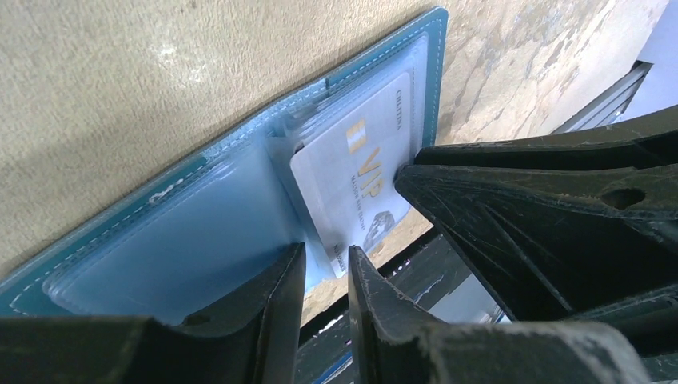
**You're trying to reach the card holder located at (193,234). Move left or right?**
The side of the gripper that the card holder located at (193,234) is on is the left.

